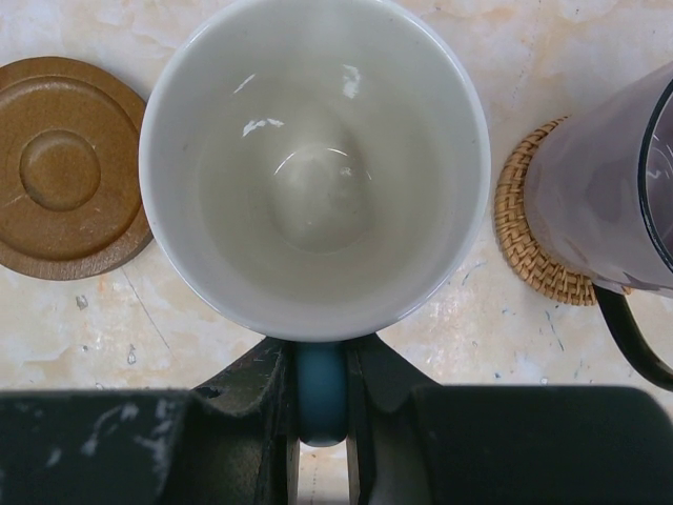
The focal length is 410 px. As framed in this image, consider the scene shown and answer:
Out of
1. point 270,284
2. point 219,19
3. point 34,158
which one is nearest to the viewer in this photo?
point 219,19

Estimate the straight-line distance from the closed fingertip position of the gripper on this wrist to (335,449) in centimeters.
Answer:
11.3

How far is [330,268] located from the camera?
134 millimetres

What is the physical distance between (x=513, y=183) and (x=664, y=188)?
0.07 meters

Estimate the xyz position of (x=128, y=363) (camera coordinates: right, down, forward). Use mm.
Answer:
(-111, 57, 218)

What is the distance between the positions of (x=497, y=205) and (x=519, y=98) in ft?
0.19

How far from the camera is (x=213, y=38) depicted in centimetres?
9.4

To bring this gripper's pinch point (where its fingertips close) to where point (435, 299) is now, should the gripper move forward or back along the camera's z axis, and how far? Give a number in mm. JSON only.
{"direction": "forward", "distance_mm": 69}

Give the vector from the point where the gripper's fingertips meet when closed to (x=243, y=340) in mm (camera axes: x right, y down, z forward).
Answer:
(-46, 24, 69)

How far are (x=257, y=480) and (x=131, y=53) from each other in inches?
8.74

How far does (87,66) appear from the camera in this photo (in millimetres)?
197

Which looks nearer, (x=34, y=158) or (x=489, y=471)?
(x=489, y=471)

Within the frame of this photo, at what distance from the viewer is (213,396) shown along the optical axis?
0.07 m

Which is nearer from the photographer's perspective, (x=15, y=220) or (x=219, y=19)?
(x=219, y=19)

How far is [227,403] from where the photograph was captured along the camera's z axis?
0.217 ft

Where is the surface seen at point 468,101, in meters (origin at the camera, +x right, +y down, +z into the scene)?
(0.031, -0.036, 0.095)

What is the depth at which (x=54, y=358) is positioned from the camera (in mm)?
217

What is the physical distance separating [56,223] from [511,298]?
0.777 ft

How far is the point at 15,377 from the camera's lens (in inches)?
8.56

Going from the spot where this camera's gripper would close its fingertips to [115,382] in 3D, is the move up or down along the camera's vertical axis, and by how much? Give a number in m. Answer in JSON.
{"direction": "down", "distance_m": 0.047}

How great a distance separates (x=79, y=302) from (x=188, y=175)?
15.1 centimetres

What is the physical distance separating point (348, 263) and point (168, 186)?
60mm

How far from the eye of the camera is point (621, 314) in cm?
18.4

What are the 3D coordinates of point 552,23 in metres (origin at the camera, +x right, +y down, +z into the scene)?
(0.111, -0.120, 0.210)

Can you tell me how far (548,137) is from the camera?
197mm

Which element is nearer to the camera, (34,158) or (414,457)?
(414,457)

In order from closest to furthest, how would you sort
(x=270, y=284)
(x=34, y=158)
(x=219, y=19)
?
(x=219, y=19) → (x=270, y=284) → (x=34, y=158)
